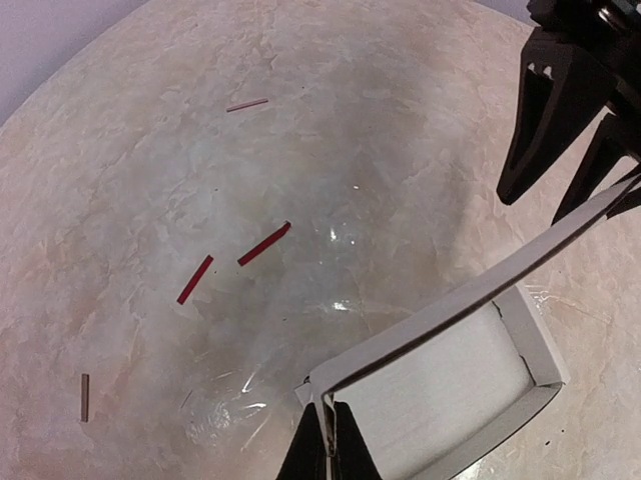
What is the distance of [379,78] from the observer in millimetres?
298

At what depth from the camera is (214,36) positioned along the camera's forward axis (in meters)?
0.327

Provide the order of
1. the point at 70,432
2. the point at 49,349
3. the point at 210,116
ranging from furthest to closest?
the point at 210,116 → the point at 49,349 → the point at 70,432

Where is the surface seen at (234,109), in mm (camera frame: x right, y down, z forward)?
(-71, -108, 272)

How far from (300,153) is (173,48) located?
21.2 cm

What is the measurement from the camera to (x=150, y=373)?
0.586 ft

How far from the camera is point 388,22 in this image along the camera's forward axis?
0.352m

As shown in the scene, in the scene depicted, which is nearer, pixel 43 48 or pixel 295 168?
pixel 295 168

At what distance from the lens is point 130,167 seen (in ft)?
0.798

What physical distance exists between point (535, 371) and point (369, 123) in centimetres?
21.7

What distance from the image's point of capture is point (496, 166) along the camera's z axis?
25.7 cm

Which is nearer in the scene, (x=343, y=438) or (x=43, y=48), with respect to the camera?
(x=343, y=438)

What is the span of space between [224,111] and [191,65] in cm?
8.6

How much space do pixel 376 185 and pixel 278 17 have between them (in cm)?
25.5

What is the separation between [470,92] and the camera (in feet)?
0.980

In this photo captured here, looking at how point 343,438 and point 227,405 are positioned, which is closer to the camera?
point 343,438

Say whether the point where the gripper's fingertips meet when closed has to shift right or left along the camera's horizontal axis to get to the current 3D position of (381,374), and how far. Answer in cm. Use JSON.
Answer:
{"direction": "right", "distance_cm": 3.1}

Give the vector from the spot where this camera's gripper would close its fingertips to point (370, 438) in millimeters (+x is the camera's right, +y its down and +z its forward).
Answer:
(25, 55, 73)

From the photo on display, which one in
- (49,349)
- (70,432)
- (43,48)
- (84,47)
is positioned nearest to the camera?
(70,432)

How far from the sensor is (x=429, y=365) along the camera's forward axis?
0.186 meters

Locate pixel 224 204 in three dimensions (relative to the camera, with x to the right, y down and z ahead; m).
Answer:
(-0.065, -0.024, 0.231)

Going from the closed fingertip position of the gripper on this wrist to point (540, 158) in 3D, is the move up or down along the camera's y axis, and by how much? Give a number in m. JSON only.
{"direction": "up", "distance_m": 0.084}

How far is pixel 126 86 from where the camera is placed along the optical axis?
0.289 metres

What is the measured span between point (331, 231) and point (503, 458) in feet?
0.589

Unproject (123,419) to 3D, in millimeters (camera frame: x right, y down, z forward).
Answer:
(-115, 104, 165)

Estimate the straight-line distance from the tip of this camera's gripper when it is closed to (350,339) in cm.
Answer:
10.1

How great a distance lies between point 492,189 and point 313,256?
146mm
